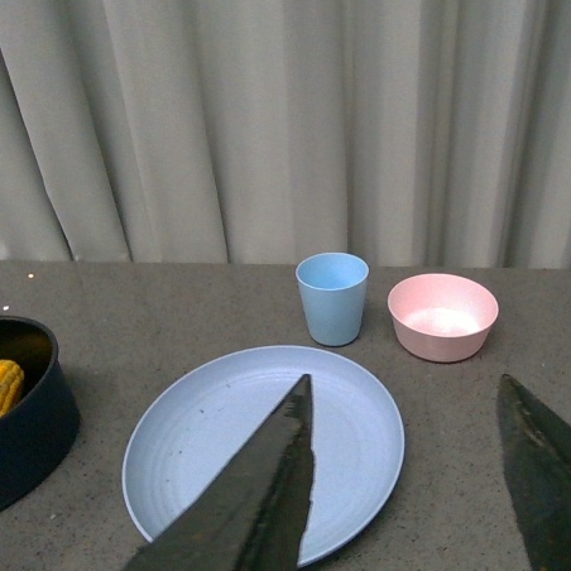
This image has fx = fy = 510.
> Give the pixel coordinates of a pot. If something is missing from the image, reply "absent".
(1, 426)
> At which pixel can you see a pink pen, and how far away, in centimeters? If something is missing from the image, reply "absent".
absent
